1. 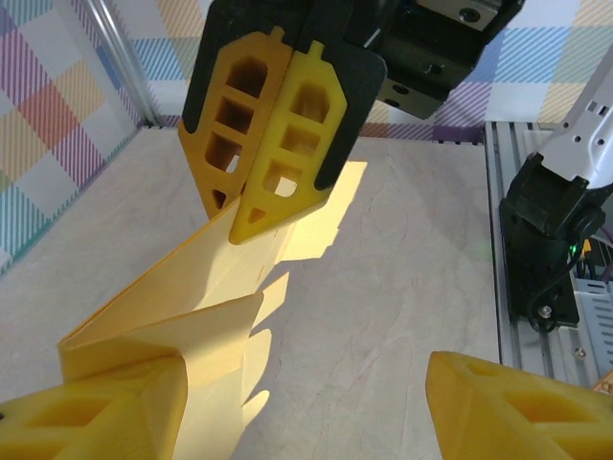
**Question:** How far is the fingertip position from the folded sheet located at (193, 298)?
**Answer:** Right now, the folded sheet located at (193, 298) is 39 millimetres from the gripper tips.

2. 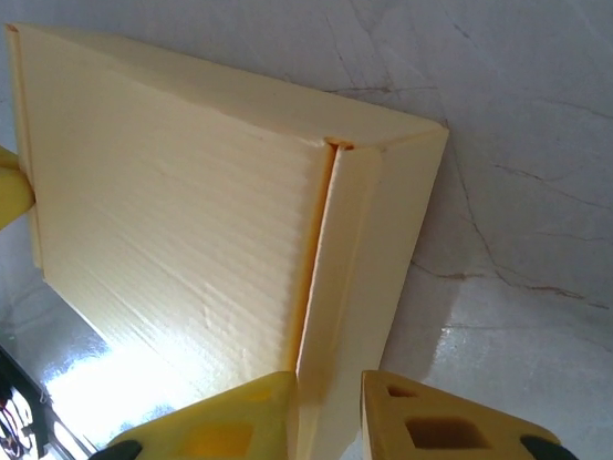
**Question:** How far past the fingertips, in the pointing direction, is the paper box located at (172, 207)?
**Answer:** The paper box located at (172, 207) lies ahead of the gripper tips, along the gripper axis, by 36 millimetres.

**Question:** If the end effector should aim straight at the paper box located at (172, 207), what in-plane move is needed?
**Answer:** Relative to where the gripper currently aims, the paper box located at (172, 207) lies 41 millimetres left and 28 millimetres up.

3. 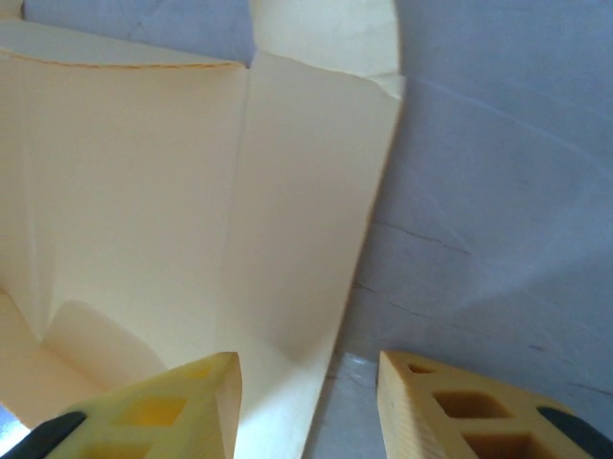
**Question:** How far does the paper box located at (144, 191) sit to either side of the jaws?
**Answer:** The left/right displacement of the paper box located at (144, 191) relative to the tool tip is 53 millimetres left.

